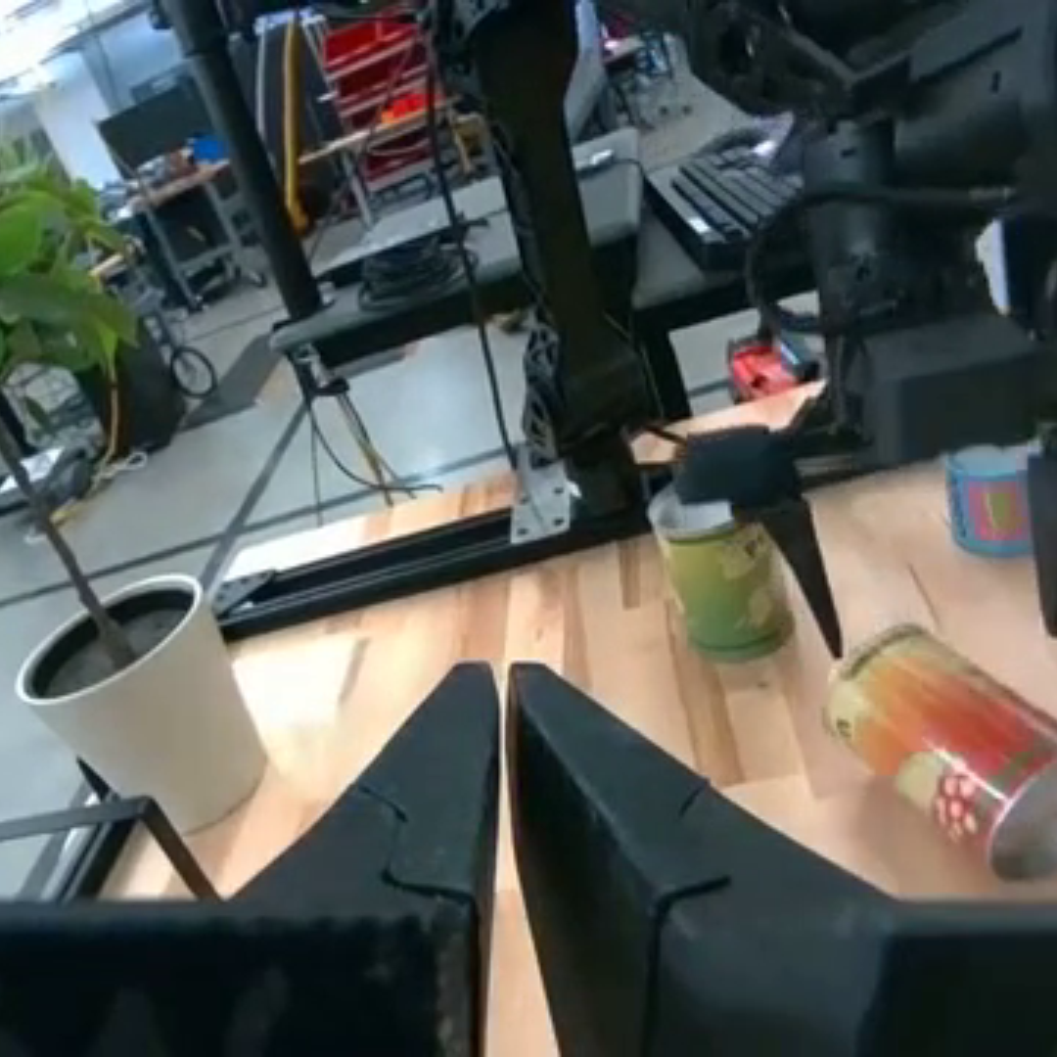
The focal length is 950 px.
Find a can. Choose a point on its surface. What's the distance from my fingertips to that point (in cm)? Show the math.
Where the fingertips would meet: pixel (501, 703), depth: about 11.0 cm
Can: pixel (988, 764), depth: about 38.6 cm
Forward = object depth - fingertip depth = 38.6 - 11.0 = 27.6 cm
Right of the fingertips: about 22.5 cm
Down from the fingertips: about 7.4 cm
Straight-line distance = sqrt(forward^2 + right^2 + down^2) = sqrt(27.6^2 + 22.5^2 + 7.4^2) = 36.4 cm
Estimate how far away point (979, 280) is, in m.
0.348
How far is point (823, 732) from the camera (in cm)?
51.5
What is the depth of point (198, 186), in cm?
574.1
